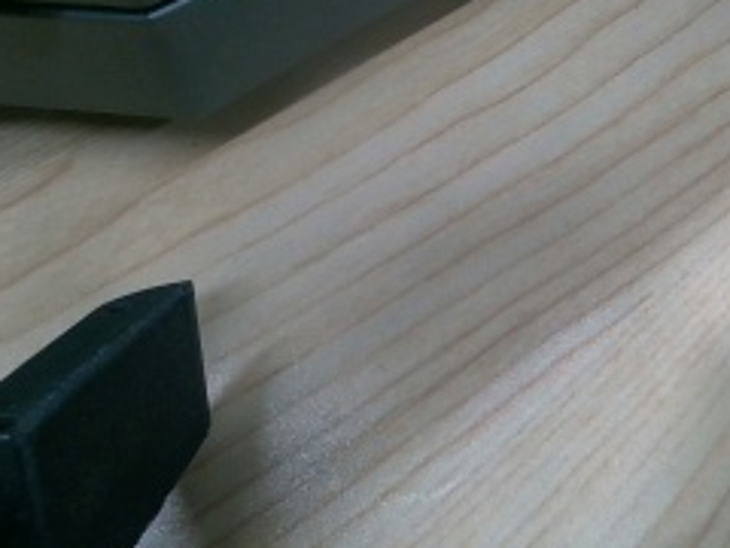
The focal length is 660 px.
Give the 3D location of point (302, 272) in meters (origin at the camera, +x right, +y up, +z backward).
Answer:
(-0.013, 0.000, -0.150)

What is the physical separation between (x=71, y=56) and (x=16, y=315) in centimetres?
5.6

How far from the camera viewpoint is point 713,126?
0.162 metres

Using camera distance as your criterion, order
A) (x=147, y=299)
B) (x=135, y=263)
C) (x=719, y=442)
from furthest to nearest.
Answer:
(x=135, y=263) > (x=719, y=442) > (x=147, y=299)

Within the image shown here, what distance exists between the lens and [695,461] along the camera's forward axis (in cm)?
12.2

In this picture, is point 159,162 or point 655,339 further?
point 159,162

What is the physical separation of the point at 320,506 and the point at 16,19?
110 millimetres

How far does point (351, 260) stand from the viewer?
15.1 centimetres

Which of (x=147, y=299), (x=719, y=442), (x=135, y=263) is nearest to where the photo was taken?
(x=147, y=299)

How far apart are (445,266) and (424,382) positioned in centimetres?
2.8

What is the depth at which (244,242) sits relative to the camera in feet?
0.509

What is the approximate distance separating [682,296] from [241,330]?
0.096m

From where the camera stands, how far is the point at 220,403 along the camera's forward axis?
0.448 feet

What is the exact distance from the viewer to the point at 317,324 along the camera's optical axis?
143mm

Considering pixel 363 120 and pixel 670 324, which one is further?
pixel 363 120

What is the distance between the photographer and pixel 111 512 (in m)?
0.077

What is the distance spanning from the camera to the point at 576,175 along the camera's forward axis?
0.157 metres

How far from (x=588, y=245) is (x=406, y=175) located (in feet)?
0.153

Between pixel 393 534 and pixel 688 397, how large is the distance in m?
0.065

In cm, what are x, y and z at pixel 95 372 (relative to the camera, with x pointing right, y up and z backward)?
(-2.9, -1.1, -7.6)

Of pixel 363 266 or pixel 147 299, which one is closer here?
pixel 147 299

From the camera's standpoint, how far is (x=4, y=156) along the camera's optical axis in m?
0.173

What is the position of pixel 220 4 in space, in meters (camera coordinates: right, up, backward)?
(-0.028, 0.053, -0.133)
